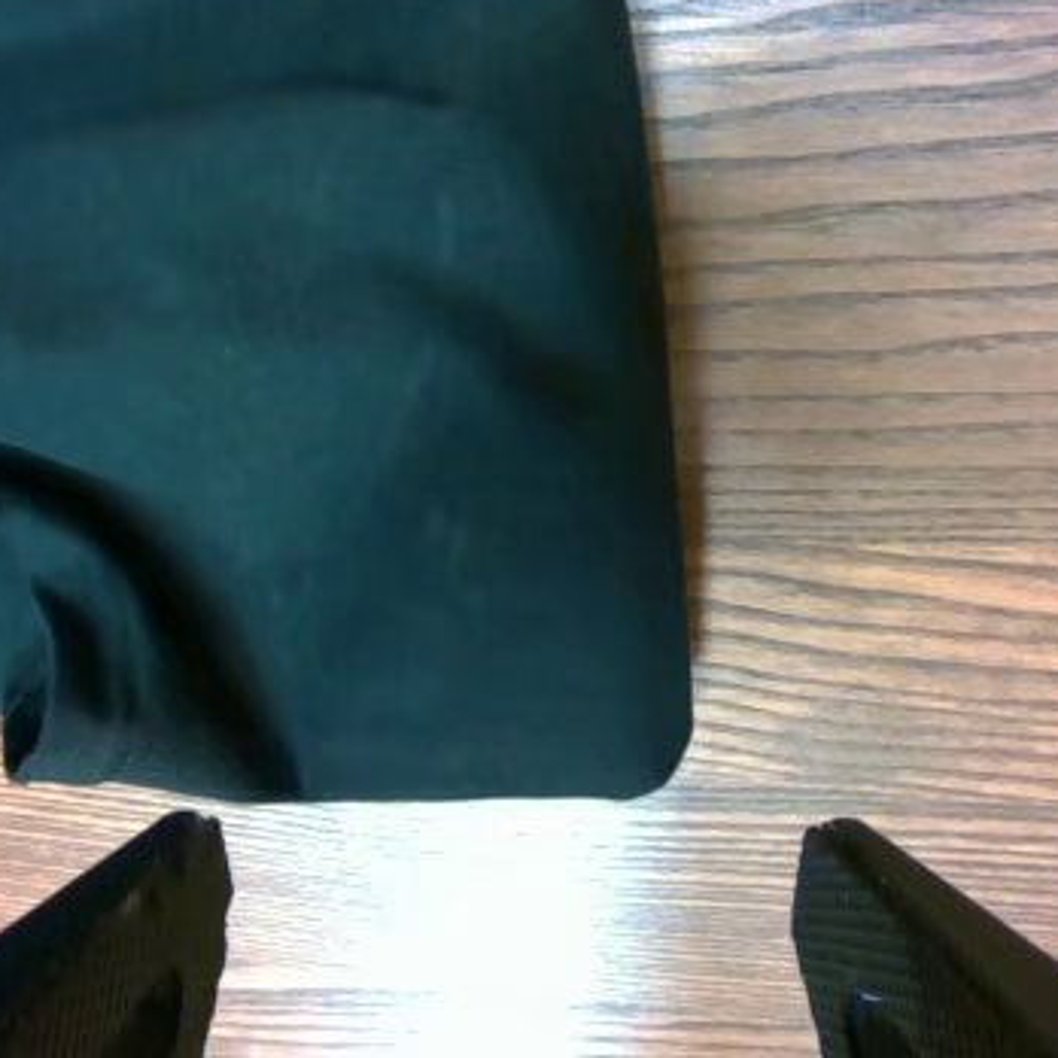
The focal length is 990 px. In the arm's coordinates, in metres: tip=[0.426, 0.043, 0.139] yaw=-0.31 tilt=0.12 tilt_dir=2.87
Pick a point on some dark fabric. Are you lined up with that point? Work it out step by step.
Dark fabric: pixel (107, 421)
Spot straight below the gripper: (586, 398)
Offset right in the image ~ -0.116 m
Offset up in the image ~ -0.011 m
Image right, in the arm's axes = (cos(yaw), sin(yaw)) = (cos(-0.31), sin(-0.31)) = (0.952, -0.305)
Image up, in the arm's axes = (-sin(yaw), cos(yaw)) = (0.305, 0.952)
Move = offset right * image right + offset up * image up = -0.116 * (0.952, -0.305) + (-0.011) * (0.305, 0.952) = (-0.114, 0.025) m
Goal = tip + move = (0.426, 0.043) + (-0.114, 0.025) = (0.312, 0.068) m
Length of the move = sqrt((-0.114)**2 + 0.025**2) = 0.117 m
Lined up (within 0.02 m)? 0.117 >= 0.02, so no
